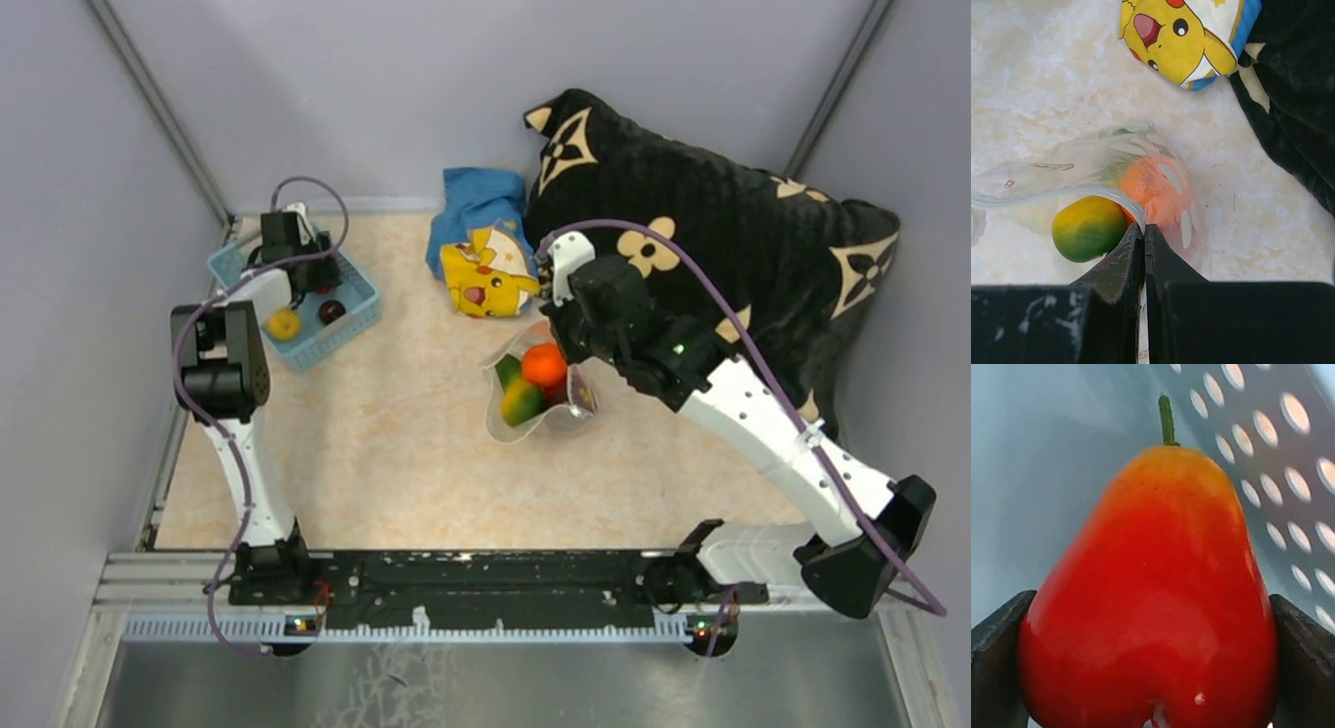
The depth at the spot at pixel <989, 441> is 159 mm.
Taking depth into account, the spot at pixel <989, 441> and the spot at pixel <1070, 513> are 34 mm apart.
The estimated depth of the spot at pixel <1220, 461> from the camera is 155 mm.
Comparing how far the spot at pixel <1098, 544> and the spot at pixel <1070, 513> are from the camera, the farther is the spot at pixel <1070, 513>.
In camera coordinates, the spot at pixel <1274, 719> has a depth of 129 mm.
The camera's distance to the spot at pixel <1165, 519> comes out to 118 mm.
